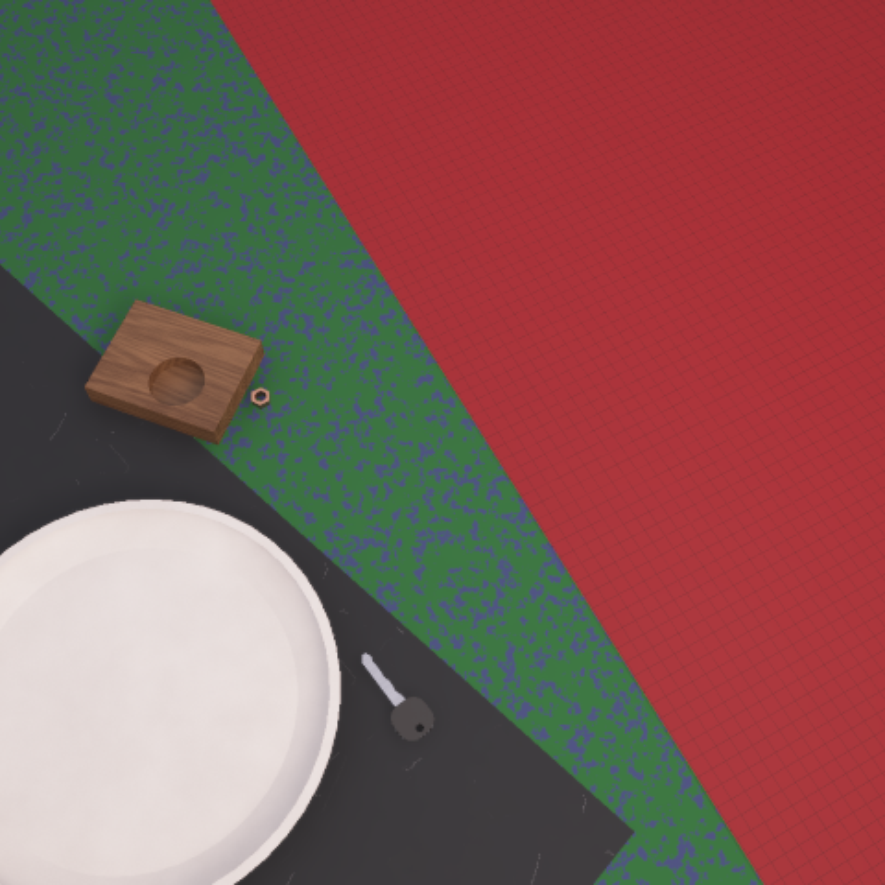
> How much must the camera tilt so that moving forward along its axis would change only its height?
27 deg
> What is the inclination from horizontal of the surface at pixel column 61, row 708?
0 deg
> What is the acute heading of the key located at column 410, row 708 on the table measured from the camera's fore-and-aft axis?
41 deg
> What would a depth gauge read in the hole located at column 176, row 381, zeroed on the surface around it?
9 mm
